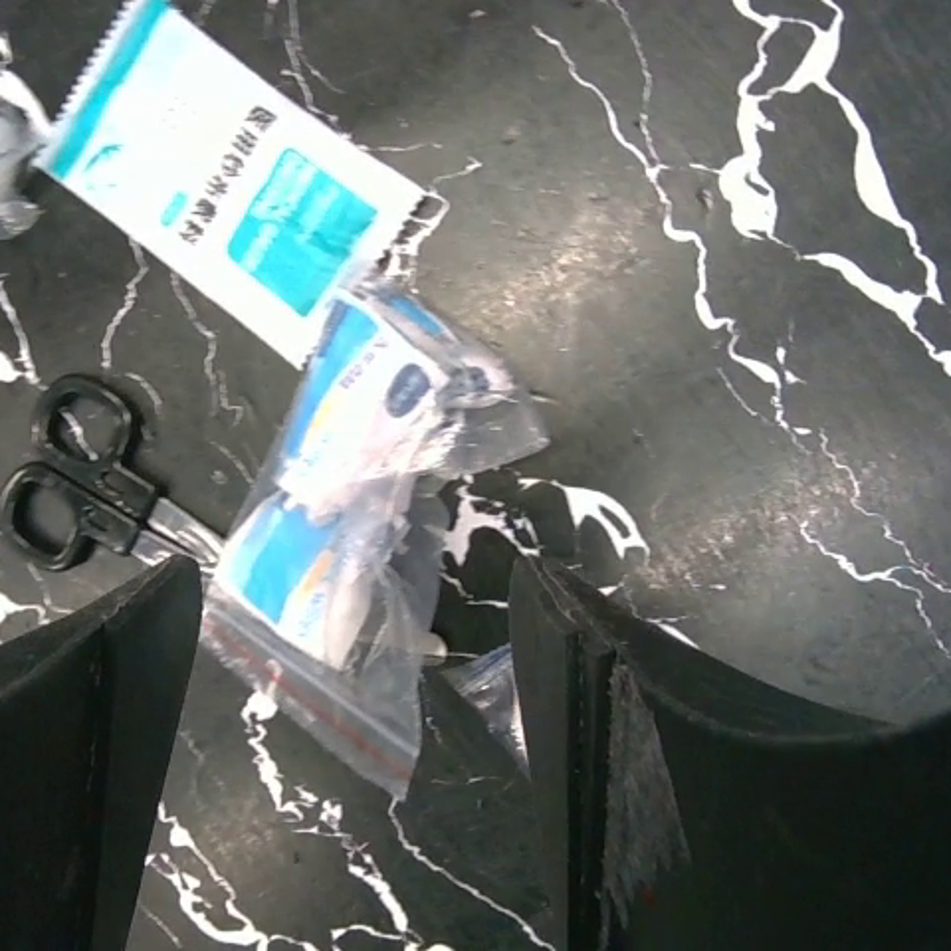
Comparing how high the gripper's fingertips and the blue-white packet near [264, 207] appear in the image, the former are lower.
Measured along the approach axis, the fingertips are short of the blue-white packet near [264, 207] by 11.6 centimeters.
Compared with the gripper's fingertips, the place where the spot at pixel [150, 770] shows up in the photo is lower.
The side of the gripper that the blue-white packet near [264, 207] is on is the left.
